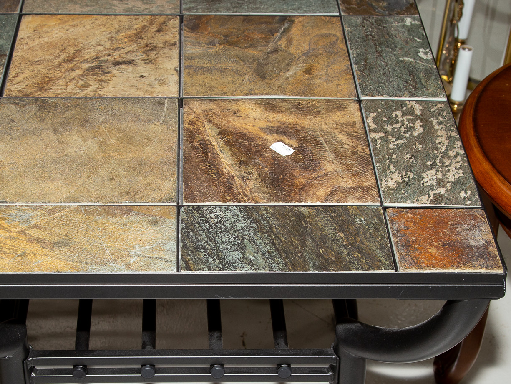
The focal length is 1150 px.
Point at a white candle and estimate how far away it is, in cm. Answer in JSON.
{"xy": [461, 73], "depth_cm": 167.2}
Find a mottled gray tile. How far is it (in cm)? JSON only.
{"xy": [285, 237], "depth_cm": 110.2}
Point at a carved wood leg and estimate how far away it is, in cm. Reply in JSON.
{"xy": [459, 357], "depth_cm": 153.3}
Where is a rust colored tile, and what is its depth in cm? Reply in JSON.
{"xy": [71, 239], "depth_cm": 110.1}
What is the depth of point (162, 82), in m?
1.27
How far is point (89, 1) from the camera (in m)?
1.40
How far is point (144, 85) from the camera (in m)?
1.27
